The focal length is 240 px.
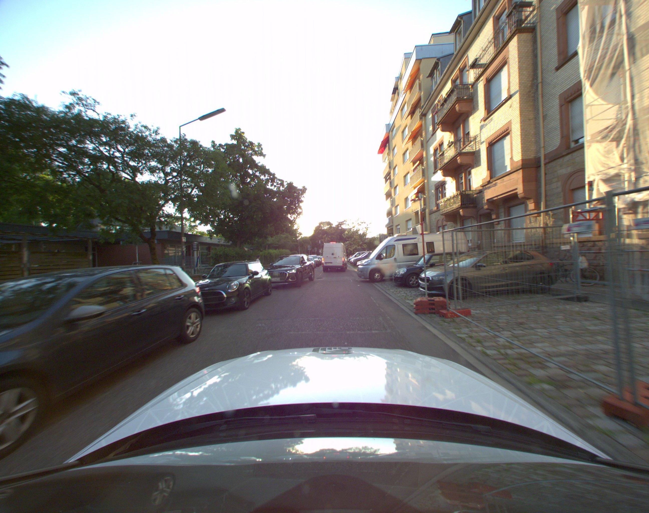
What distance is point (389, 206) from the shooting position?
37473 millimetres

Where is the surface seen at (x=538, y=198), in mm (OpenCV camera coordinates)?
(9151, -2458, 10583)

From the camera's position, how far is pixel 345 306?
22.5ft

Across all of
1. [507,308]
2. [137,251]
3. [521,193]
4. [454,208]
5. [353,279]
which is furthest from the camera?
[137,251]

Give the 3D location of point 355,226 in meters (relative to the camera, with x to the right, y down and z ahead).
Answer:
(7.97, -8.73, 74.01)

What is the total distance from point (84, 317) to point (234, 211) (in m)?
18.0

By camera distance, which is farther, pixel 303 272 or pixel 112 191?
pixel 303 272

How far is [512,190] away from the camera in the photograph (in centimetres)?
1136

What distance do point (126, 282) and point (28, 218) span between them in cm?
1006

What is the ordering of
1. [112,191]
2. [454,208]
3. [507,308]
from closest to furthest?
[507,308] < [112,191] < [454,208]

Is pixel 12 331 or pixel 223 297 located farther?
pixel 223 297

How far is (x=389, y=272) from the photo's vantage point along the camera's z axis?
13.0 meters

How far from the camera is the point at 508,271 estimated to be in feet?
24.3

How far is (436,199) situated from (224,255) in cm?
1798

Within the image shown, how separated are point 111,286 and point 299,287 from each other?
7082mm

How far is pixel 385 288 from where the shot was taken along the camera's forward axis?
33.7ft

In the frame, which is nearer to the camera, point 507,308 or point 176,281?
point 176,281

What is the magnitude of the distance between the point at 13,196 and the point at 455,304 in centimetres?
1545

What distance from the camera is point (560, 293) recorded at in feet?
21.4

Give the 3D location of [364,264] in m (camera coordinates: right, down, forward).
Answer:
(1.95, 0.54, 13.43)

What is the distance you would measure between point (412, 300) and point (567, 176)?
806 cm

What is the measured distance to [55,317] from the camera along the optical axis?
241 cm

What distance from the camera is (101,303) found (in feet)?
8.80
